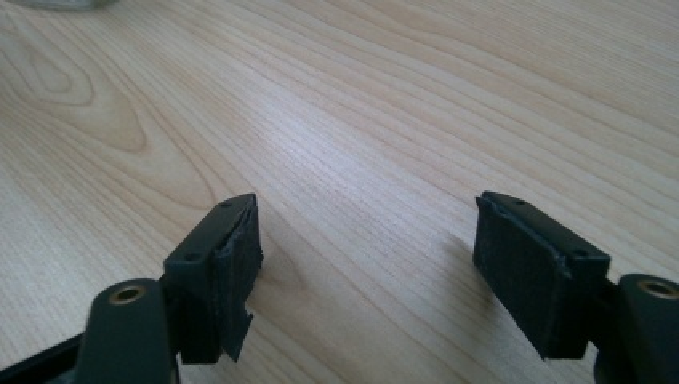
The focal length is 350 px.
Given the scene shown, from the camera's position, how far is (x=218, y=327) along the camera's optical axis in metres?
0.066

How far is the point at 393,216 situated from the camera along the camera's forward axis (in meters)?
0.115

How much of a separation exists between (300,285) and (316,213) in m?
0.024

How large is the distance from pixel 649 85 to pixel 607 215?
0.240 ft

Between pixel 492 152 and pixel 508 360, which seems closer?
pixel 508 360

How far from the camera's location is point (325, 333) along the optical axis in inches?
3.79

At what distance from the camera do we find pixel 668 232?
0.113 meters

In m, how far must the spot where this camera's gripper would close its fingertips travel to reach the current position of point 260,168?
0.041

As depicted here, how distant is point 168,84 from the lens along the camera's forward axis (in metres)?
0.145

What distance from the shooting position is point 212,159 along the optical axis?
4.96 inches

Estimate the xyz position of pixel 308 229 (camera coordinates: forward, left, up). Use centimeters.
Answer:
(11.2, 1.0, -1.2)

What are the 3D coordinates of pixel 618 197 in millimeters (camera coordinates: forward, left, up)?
(119, -97, -2)

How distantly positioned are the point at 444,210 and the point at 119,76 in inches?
5.67

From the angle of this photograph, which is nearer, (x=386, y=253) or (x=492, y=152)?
(x=386, y=253)

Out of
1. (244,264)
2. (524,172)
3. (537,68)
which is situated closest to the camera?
(244,264)

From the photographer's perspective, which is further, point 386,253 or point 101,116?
point 101,116

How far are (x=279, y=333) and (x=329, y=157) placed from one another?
6.1 centimetres

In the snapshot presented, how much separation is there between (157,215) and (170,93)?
0.056 m

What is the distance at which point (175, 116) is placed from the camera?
13.6cm

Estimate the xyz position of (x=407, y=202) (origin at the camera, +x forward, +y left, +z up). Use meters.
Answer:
(0.118, -0.023, -0.004)

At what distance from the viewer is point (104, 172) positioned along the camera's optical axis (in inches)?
4.85

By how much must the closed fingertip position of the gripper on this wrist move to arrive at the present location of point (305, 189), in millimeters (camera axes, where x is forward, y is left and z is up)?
(8, 20, 7)

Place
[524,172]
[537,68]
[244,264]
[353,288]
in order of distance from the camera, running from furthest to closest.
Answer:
[537,68]
[524,172]
[353,288]
[244,264]

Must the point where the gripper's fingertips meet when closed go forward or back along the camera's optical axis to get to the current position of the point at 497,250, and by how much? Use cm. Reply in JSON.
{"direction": "back", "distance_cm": 3.2}

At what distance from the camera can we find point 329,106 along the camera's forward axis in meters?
0.139

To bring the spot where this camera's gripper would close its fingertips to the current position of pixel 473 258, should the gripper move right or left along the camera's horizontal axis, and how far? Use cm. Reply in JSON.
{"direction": "right", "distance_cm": 3.3}
